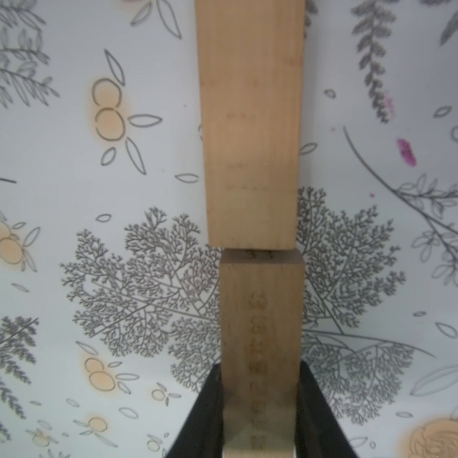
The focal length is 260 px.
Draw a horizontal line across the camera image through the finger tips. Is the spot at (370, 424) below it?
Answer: yes
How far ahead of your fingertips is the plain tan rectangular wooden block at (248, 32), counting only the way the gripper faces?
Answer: 8mm
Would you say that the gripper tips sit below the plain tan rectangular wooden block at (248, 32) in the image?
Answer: yes
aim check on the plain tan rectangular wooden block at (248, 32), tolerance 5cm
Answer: no
